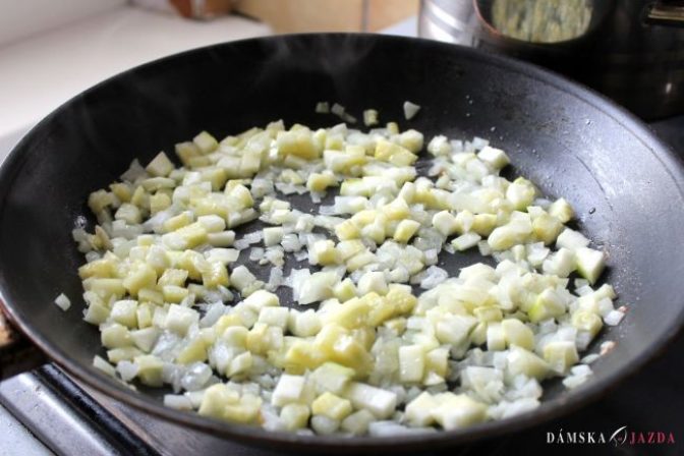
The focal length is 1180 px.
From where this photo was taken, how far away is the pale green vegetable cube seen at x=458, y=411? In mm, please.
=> The camera is 462 mm from the pale green vegetable cube seen at x=458, y=411.
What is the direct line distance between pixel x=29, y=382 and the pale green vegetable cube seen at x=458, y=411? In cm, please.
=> I get 18.4 cm.
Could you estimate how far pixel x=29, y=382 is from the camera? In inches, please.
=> Around 19.9 in.
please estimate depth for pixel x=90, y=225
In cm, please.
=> It's 58.2 cm away.
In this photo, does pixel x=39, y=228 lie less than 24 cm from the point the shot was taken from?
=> no
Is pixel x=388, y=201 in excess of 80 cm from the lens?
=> no
